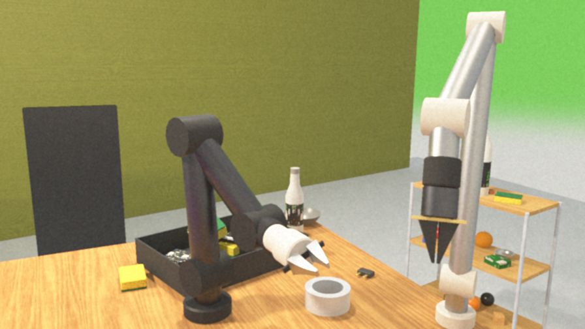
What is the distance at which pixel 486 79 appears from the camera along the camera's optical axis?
3.326 feet

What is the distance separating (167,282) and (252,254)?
23.3 cm

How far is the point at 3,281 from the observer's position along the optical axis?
127.6 cm

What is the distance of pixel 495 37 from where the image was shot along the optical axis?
39.40 inches

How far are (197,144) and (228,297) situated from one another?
0.372 m

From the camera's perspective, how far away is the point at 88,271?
1.339 metres

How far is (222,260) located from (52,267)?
0.582m

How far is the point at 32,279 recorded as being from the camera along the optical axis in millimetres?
1292

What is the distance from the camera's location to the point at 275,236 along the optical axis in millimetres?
956

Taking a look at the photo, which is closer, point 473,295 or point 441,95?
point 441,95

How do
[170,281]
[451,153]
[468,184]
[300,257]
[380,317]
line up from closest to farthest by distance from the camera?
[451,153], [300,257], [468,184], [380,317], [170,281]

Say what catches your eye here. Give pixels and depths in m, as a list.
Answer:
- sponge (132, 278): 1.236 m
- bottle (294, 202): 1.583 m
- plug (365, 273): 1.318 m

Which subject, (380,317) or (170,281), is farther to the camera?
(170,281)

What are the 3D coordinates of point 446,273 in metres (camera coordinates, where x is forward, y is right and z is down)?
(1.064, 0.339, 0.239)

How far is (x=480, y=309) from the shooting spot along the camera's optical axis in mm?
2336

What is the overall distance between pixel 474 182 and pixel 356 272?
464 millimetres

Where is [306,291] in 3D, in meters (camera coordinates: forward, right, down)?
(1.143, 0.033, 0.300)

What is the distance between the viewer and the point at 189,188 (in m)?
1.052
